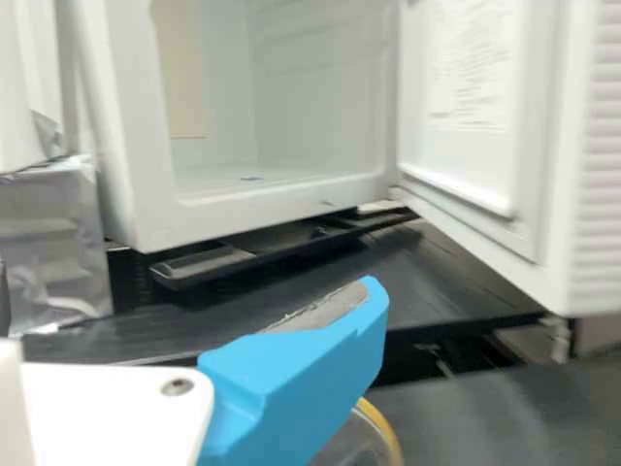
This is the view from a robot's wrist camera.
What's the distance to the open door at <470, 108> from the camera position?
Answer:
Its depth is about 29.7 centimeters.
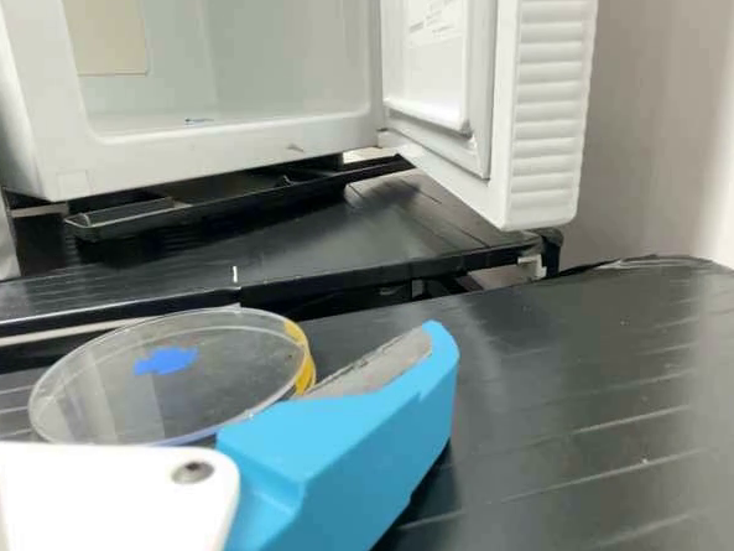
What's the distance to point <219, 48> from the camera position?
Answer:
Its depth is about 66.6 centimeters.
